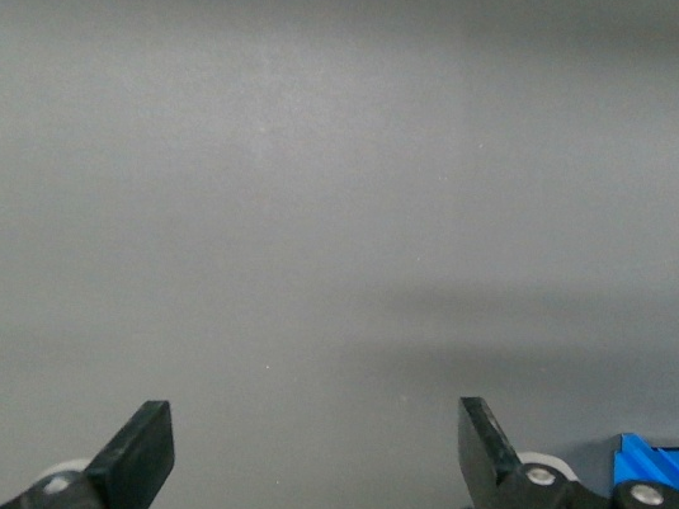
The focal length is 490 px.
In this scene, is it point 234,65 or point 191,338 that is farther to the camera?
point 191,338

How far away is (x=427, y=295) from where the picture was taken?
54.2cm

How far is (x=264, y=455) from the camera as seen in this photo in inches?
22.97

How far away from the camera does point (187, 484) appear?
59.6cm

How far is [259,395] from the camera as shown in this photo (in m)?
0.573

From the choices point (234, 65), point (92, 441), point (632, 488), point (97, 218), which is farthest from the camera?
point (92, 441)

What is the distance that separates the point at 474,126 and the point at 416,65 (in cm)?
8.7

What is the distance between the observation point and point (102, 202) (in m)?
0.552

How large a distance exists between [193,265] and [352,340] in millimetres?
197

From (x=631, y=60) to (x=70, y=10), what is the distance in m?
0.591

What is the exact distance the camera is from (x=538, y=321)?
1.761 ft

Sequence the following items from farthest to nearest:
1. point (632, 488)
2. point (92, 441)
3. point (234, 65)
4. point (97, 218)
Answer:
point (92, 441) → point (97, 218) → point (234, 65) → point (632, 488)

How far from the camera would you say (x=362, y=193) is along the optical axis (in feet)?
1.740

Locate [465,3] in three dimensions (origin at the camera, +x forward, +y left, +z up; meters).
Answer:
(0.493, -0.128, 0.257)

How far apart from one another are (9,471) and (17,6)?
543 mm

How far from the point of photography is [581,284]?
52.8cm

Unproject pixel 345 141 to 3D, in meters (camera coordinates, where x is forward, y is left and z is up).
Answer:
(0.523, -0.007, 0.121)

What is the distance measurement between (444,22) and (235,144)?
9.98 inches

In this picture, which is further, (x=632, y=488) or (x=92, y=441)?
(x=92, y=441)

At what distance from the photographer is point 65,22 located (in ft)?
1.723

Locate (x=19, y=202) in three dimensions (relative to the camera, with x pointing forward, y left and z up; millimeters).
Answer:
(559, 363, 59)

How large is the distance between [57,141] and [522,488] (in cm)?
59.2

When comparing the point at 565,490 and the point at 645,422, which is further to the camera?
the point at 645,422
